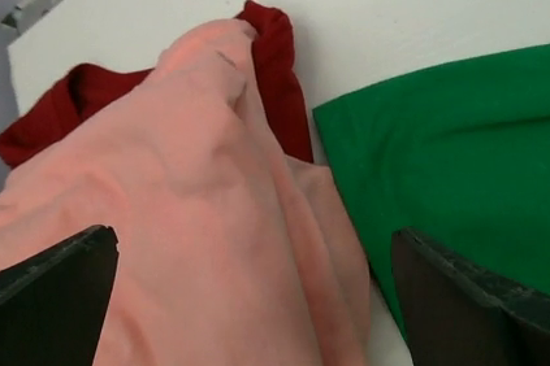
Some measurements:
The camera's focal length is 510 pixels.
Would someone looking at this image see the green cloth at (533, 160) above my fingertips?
Yes.

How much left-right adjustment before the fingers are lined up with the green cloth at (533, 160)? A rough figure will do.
Right: 12 centimetres.

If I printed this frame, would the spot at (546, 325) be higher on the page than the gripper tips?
No.

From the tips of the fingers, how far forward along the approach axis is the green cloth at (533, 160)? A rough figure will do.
6 centimetres.

